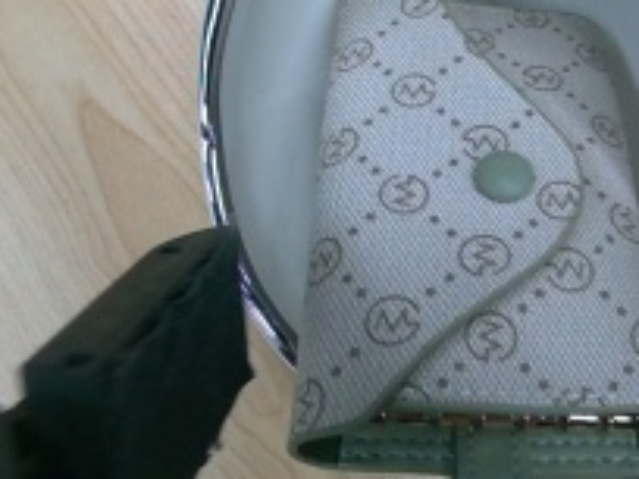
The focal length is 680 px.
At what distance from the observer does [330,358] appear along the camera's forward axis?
107 millimetres

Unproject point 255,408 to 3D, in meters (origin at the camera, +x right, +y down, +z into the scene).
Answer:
(-0.017, 0.047, 0.198)

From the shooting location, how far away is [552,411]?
0.100 metres

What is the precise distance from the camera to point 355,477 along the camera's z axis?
7.78 inches

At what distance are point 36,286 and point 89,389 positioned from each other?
5.60 inches

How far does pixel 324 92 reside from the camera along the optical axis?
145 mm

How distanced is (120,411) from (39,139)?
0.148 metres

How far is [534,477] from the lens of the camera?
10.7cm

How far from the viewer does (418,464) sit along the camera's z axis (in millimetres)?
113

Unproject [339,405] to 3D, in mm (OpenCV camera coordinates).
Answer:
(4, 25, 103)

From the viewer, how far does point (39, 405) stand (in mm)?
69

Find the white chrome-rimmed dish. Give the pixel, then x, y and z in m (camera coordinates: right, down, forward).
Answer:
(258, 32), at (-0.011, -0.039, 0.131)

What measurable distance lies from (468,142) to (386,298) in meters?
0.034

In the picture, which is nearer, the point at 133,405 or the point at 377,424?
the point at 133,405

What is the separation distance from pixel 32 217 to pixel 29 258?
1.1 cm

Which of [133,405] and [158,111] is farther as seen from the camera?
[158,111]

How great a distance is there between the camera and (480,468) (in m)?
0.107

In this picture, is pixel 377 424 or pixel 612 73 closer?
pixel 377 424
